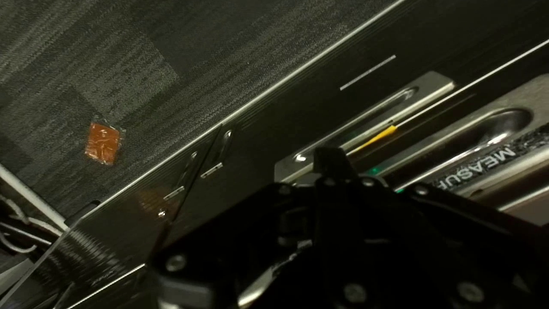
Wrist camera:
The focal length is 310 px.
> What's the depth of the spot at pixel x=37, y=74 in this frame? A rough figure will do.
The distance between the lens and the spot at pixel x=37, y=74 is 40 inches.
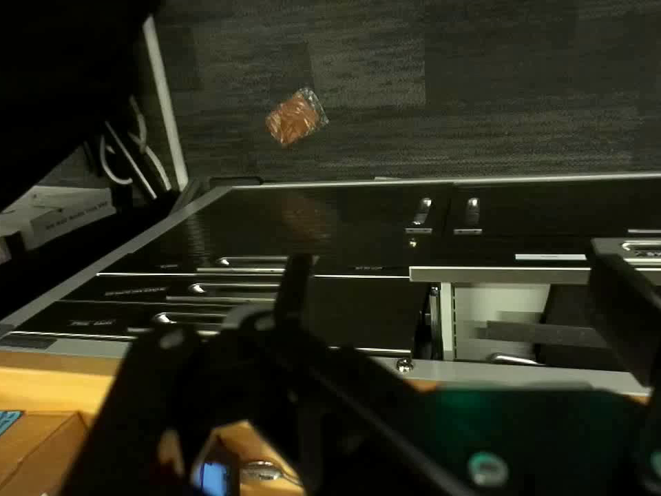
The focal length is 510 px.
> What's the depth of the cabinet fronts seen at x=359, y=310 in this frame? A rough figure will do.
The distance between the lens and the cabinet fronts seen at x=359, y=310 is 26 inches.
